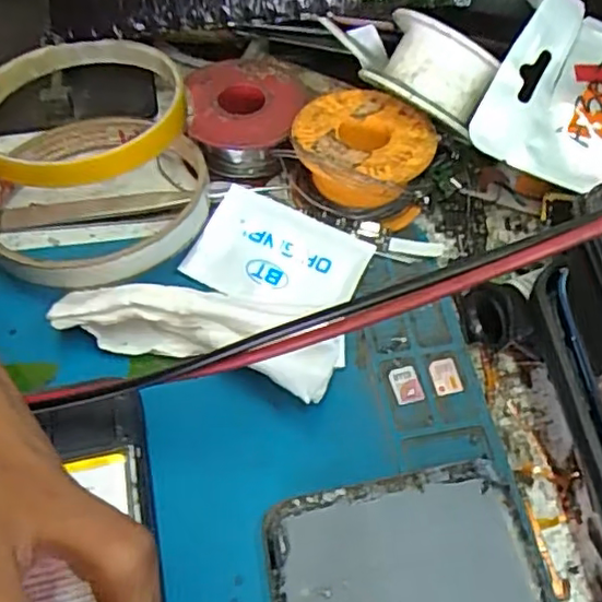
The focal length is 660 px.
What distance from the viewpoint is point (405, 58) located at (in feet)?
0.801

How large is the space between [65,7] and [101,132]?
5.8 cm

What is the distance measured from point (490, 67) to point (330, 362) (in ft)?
0.402

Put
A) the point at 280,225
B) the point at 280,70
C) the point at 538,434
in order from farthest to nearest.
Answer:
1. the point at 280,70
2. the point at 280,225
3. the point at 538,434

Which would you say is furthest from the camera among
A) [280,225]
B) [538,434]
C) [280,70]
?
[280,70]

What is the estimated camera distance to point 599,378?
17.2cm

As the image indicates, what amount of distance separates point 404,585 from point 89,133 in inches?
8.17

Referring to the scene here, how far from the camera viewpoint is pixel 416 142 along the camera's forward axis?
24.4 cm

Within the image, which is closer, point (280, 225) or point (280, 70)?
point (280, 225)

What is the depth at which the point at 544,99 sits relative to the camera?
0.761ft

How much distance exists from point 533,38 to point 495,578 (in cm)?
18.2

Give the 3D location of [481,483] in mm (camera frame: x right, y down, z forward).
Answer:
(54, 53, 194)

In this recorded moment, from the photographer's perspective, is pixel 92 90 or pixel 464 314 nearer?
pixel 464 314

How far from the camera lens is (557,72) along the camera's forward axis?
0.774 feet

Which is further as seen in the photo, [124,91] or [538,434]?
[124,91]

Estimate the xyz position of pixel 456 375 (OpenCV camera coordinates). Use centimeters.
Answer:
(5.3, 2.4, 22.0)

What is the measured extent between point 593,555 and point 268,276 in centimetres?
13.6

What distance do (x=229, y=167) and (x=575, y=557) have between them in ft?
0.597

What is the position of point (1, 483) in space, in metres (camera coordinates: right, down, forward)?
(-0.065, 0.040, 0.153)

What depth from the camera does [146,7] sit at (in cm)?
26.8

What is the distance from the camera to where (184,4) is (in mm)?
265

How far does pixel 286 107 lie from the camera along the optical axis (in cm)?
26.1

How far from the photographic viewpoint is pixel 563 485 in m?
0.199
